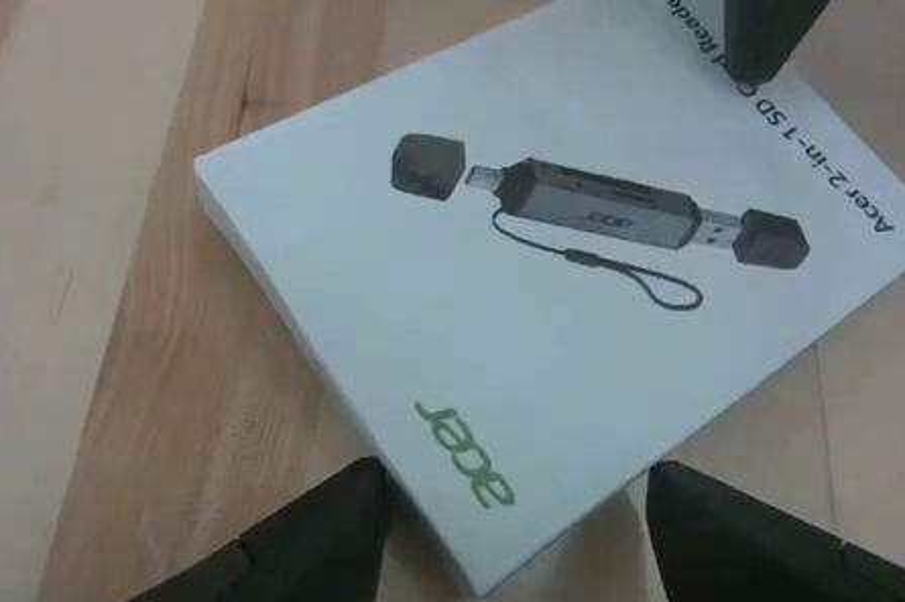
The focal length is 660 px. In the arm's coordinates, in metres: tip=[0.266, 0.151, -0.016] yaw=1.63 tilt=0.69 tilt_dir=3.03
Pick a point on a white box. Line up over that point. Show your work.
White box: pixel (446, 322)
Where the gripper would land: (519, 479)
Gap right in the image ≈ -0.012 m
Gap up in the image ≈ 0.026 m
Image right, in the arm's axes = (cos(yaw), sin(yaw)) = (cos(1.63), sin(1.63)) = (-0.059, 0.998)
Image up, in the arm's axes = (-sin(yaw), cos(yaw)) = (-0.998, -0.059)
Move = gap right × image right + gap up × image up = -0.012 × (-0.059, 0.998) + 0.026 × (-0.998, -0.059) = (-0.025, -0.014) m
Target = tip + move = (0.266, 0.151) + (-0.025, -0.014) = (0.241, 0.137) m
Distance to move = √((-0.025)² + (-0.014)²) = 0.029 m
Already lined up (within 0.02 m)? 0.029 ≥ 0.02, so no
